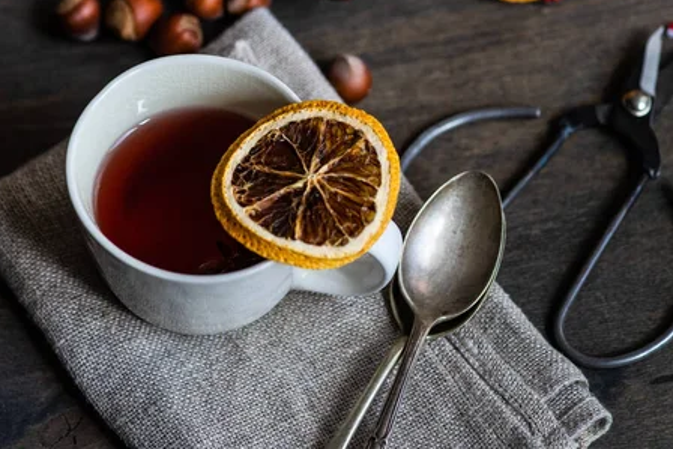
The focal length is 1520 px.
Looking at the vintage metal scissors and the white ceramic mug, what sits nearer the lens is the white ceramic mug.
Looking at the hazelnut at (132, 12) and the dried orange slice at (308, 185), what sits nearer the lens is the dried orange slice.
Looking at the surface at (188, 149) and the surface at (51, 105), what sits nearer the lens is the surface at (188, 149).
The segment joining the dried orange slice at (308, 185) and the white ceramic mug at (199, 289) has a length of 4.9 cm.
